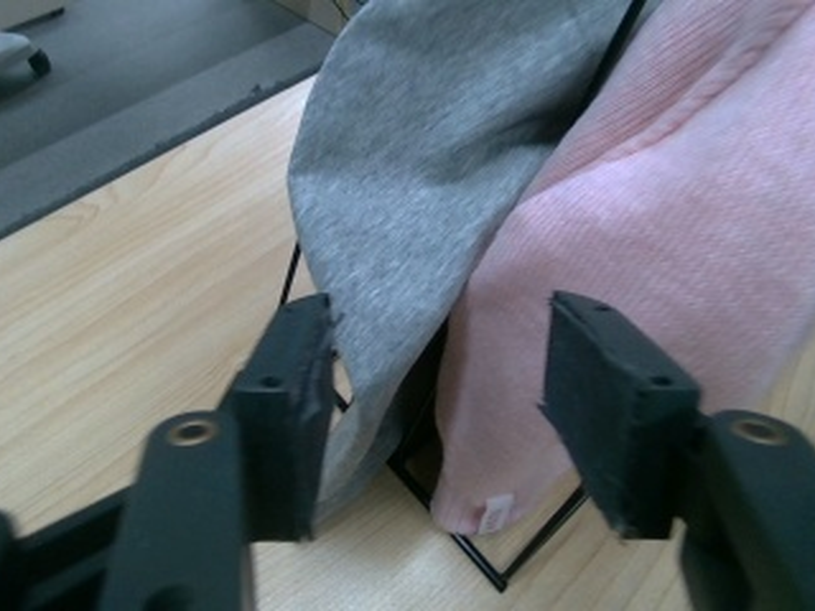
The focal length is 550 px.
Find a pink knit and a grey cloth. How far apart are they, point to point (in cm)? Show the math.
Pink knit: at (686, 215), depth ~ 10.8 cm
Grey cloth: at (454, 80), depth ~ 15.5 cm
Offset across the image ~ 6.0 cm
Depth offset = 15.5 - 10.8 = 4.7 cm
Distance = sqrt(offset across the image**2 + depth offset**2) = sqrt(6.0**2 + 4.7**2) = 7.6 cm
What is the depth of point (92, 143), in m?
1.314
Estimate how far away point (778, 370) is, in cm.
11.1
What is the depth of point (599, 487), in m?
0.082
